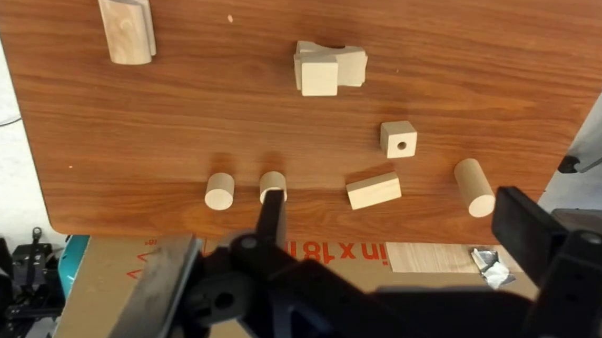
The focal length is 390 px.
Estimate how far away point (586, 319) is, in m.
0.08
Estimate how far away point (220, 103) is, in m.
0.38
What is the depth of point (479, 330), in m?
0.08
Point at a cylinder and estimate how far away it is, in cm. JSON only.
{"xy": [472, 180], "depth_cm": 44.0}
